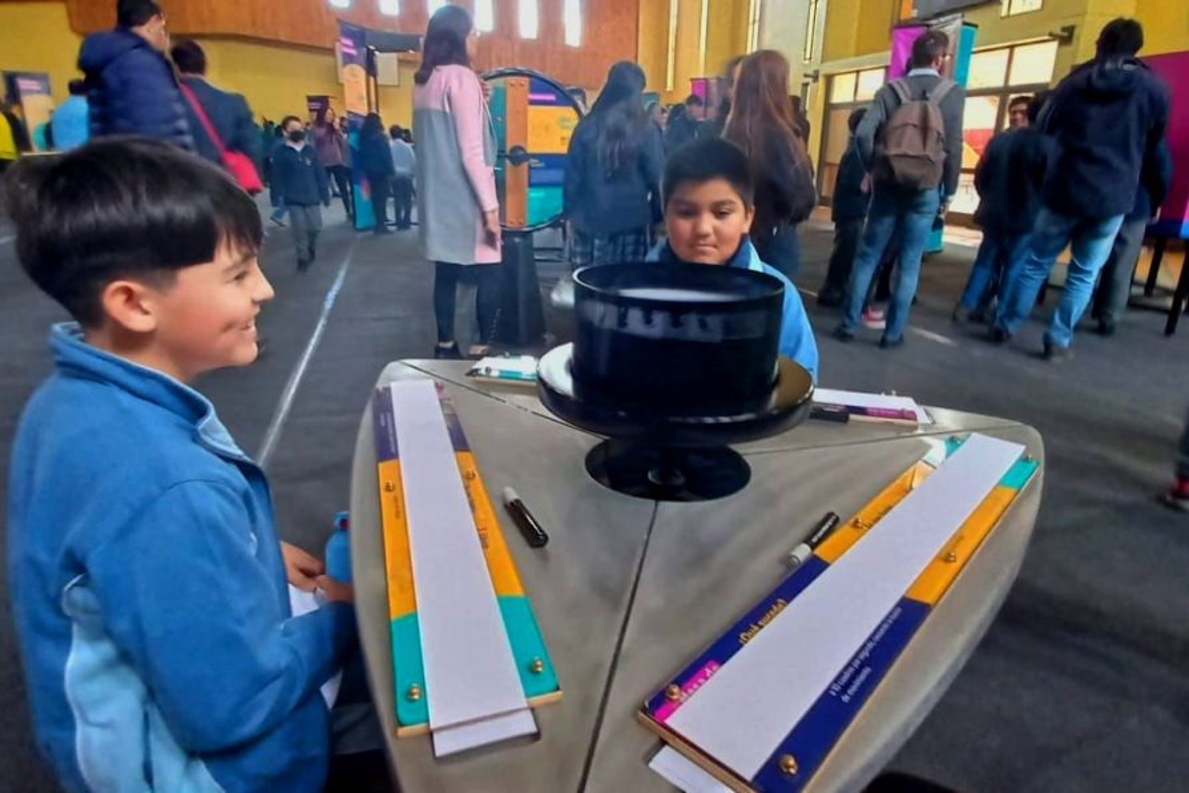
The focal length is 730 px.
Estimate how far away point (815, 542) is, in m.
0.801
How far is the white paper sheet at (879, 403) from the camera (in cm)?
121.0
